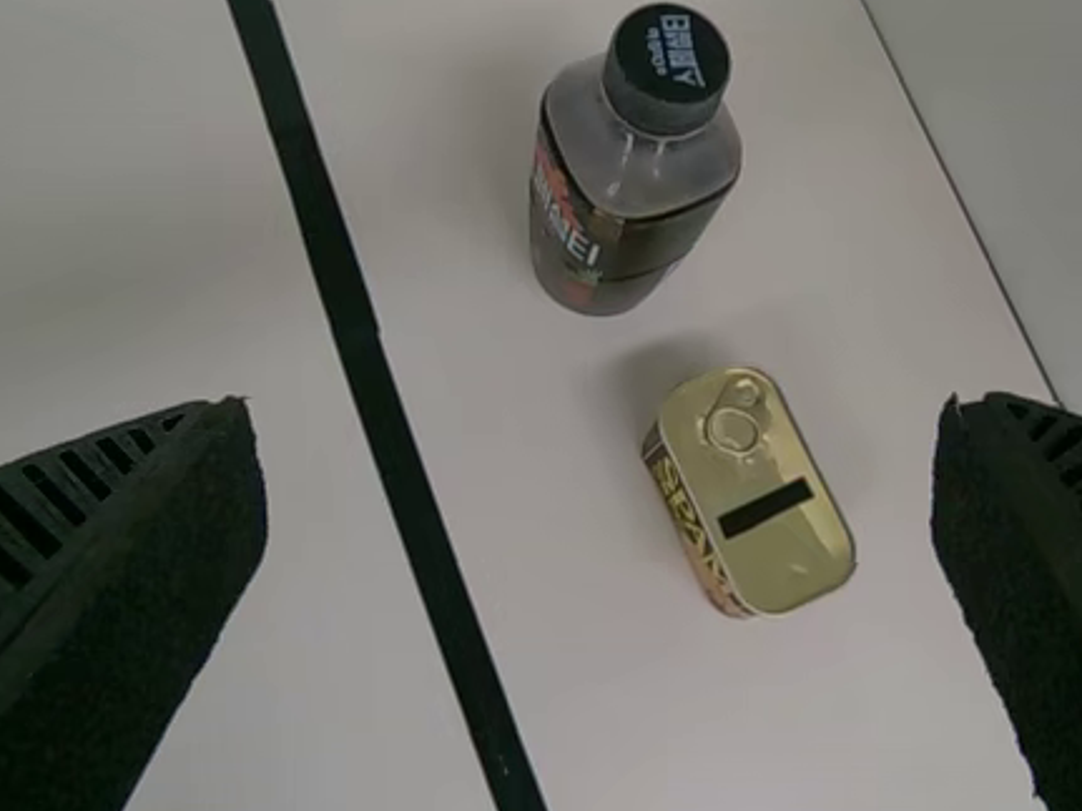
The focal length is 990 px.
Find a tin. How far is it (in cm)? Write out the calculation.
Location: (749, 493)
Endpoints: (688, 383), (799, 605)
Size in the image = sqrt((799 - 688)^2 + (605 - 383)^2) = 248 px
True size: about 9.9 cm
Distance from the camera = focal length * true size / size in the image = 990 * 9.9 / 248 = 39.5 cm
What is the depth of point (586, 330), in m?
0.454
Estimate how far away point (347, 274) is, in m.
0.437
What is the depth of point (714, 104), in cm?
31.8
